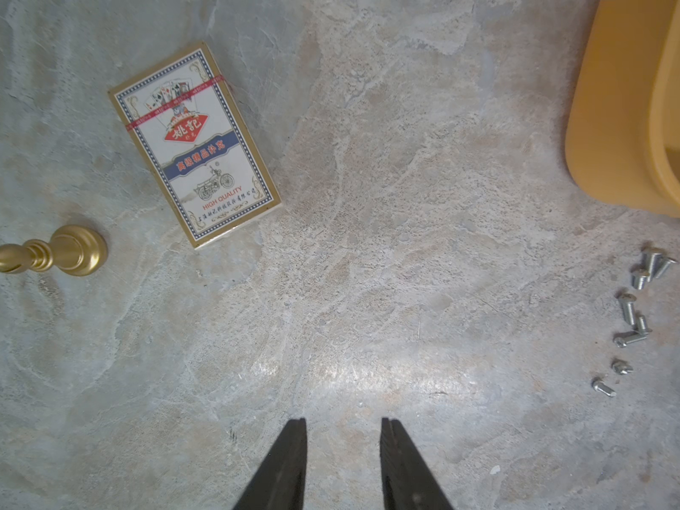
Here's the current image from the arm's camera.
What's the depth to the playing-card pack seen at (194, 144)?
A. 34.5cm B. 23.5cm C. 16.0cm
C
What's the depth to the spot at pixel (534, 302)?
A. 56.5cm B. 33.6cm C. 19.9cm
C
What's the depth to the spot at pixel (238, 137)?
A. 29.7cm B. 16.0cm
B
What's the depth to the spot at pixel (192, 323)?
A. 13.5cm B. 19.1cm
B
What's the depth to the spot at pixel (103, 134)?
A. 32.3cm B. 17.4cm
B
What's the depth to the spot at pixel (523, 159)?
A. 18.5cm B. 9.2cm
A
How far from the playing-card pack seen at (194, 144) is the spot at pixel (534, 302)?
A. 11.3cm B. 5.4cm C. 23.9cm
C
